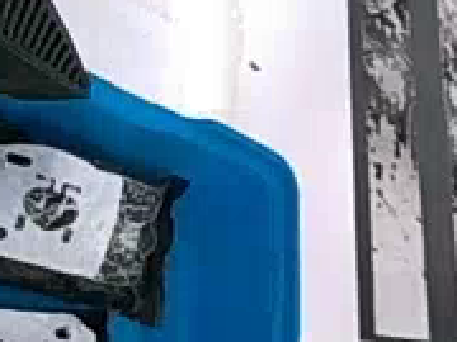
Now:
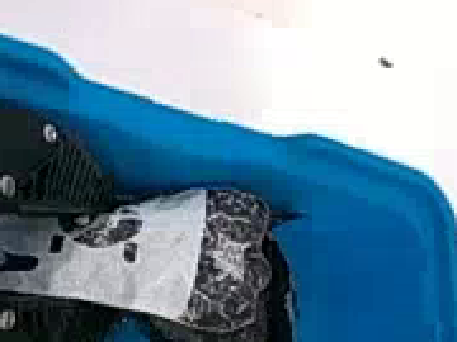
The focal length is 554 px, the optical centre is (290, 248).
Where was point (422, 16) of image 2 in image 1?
[284, 34]
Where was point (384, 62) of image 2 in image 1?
[254, 66]
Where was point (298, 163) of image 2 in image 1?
[201, 139]
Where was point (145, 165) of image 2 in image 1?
[101, 126]
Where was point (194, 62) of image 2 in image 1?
[115, 47]
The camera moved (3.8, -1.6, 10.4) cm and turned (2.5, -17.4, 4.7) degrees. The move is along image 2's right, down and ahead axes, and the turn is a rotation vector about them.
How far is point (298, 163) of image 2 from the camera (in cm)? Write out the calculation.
Same point in image 1: (201, 139)
Lens distortion: small
With the camera's turn undone = (201, 139) rotated by (-2.5, 17.4, -4.7) degrees = (363, 165)
Parallax in x = 363 - 298 = 65 px
Pixels from centre = 363 - 290 = 73 px
Depth = (focal length * move right - pixels from centre * move ahead) / parallax = (554 * 3.8 - 73 * 10.4) / 65 = (2105.2 - 759.2) / 65 = 1346 / 65 = 20.7 cm
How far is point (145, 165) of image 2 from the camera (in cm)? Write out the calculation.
Same point in image 1: (101, 126)
Lens distortion: small
With the camera's turn undone = (101, 126) rotated by (-2.5, 17.4, -4.7) degrees = (269, 165)
Parallax in x = 269 - 145 = 124 px
Pixels from centre = 269 - 290 = -21 px
Depth = (focal length * move right - pixels from centre * move ahead) / parallax = (554 * 3.8 - (-21) * 10.4) / 124 = (2105.2 - (-218.4)) / 124 = 2323.6 / 124 = 18.7 cm
